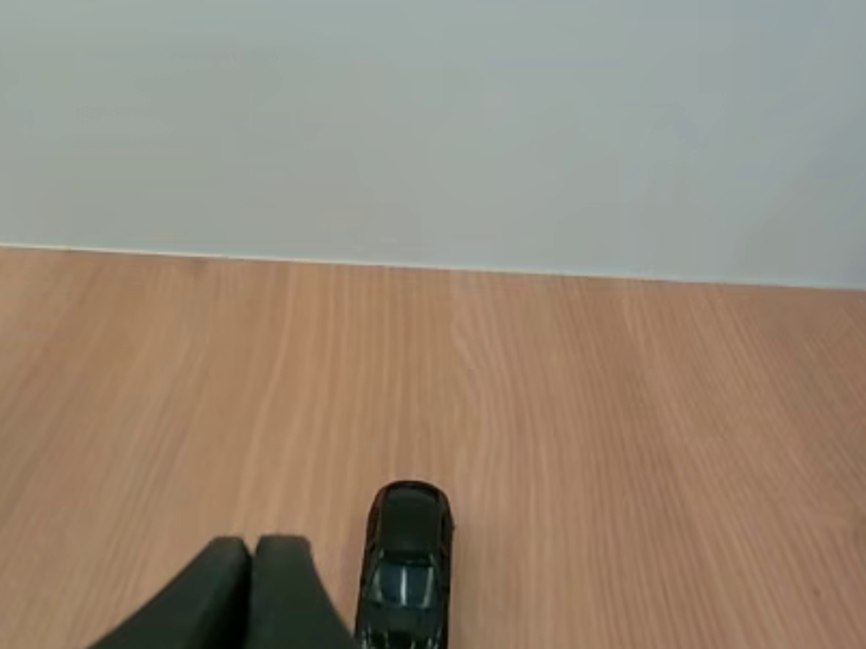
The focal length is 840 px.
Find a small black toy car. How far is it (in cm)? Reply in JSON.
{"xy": [406, 561], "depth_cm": 25.1}
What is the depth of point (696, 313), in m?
0.397
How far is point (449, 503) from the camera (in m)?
0.272
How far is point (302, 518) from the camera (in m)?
0.289
